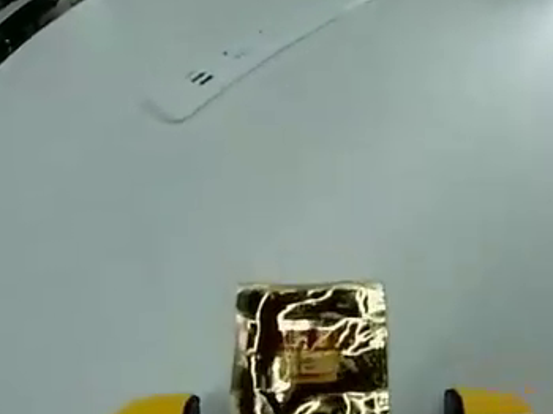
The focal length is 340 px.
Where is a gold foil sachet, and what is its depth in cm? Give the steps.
Pixel: (312, 354)
Endpoints: (233, 358), (387, 355)
Span in pixels = sqrt((387 - 233)^2 + (358 - 355)^2) = 154 px
Physical span ≈ 6.4 cm
Distance = focal length * physical span / span in pixels = 340 * 6.4 / 154 = 14.1 cm
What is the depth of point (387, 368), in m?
0.127
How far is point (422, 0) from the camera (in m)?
0.282
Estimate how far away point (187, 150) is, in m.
0.189
